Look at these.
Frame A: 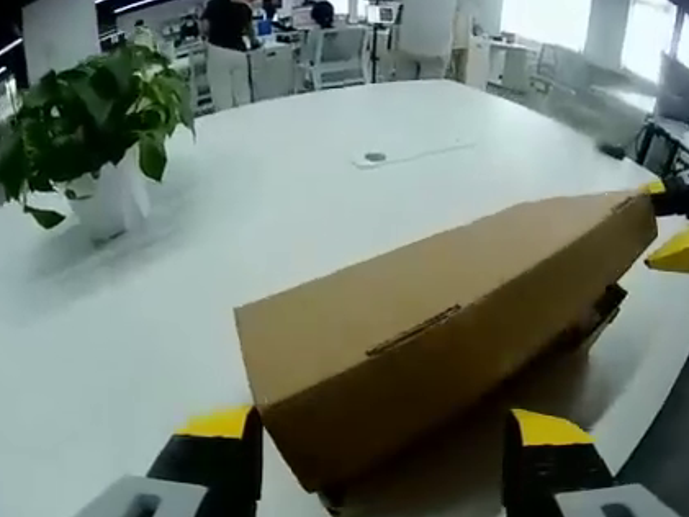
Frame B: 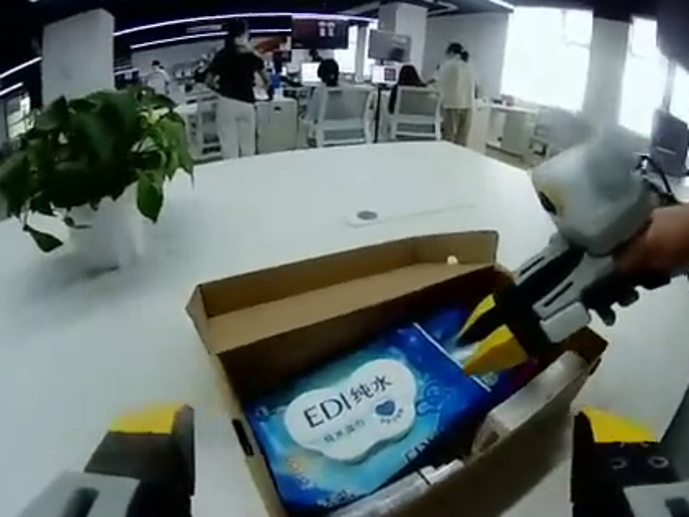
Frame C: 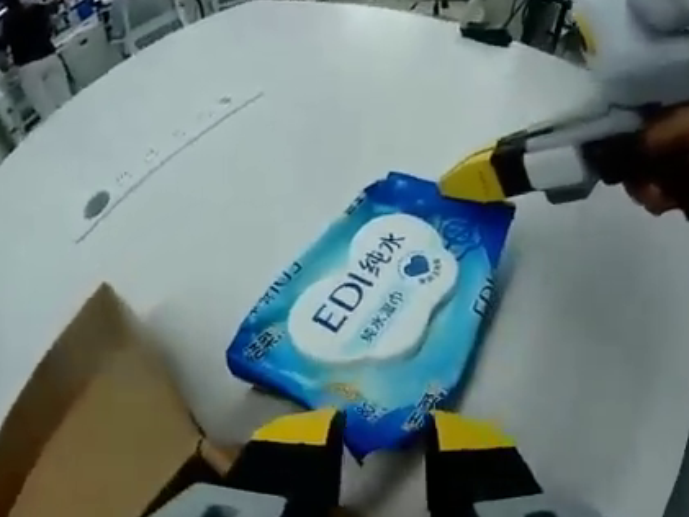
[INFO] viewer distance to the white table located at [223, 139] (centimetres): 35.6
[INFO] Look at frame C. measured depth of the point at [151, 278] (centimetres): 25.8
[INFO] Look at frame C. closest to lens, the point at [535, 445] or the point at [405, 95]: point at [535, 445]
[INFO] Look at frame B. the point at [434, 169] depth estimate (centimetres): 96.5
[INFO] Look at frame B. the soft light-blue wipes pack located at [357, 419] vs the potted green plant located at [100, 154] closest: soft light-blue wipes pack
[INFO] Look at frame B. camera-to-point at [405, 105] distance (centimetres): 291.1
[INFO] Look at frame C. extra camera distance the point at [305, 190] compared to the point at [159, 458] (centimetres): 19.2
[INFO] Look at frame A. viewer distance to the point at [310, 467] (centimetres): 10.2
